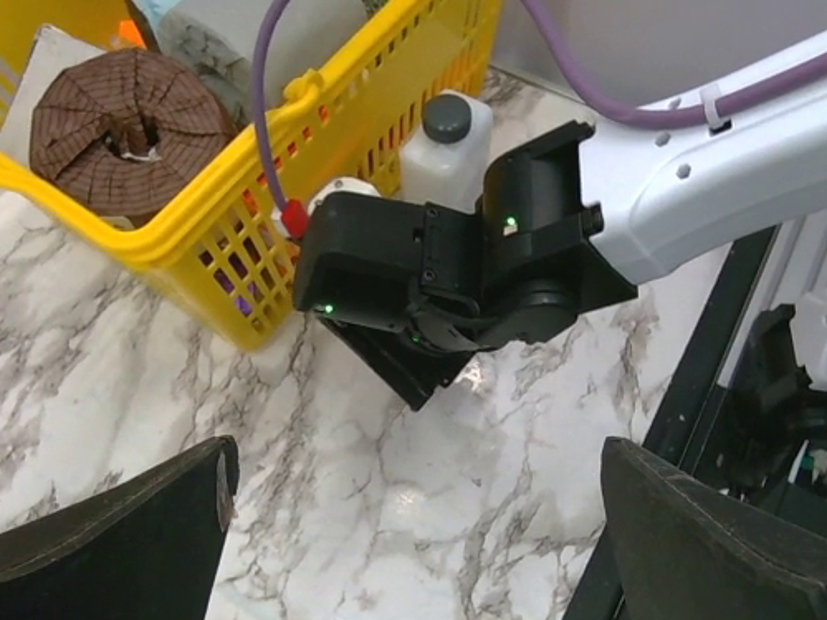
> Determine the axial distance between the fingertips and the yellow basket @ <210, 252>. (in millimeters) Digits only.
244
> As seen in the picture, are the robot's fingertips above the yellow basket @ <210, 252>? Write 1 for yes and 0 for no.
0
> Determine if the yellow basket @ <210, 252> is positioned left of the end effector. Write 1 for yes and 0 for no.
1
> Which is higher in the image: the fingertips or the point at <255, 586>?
the fingertips
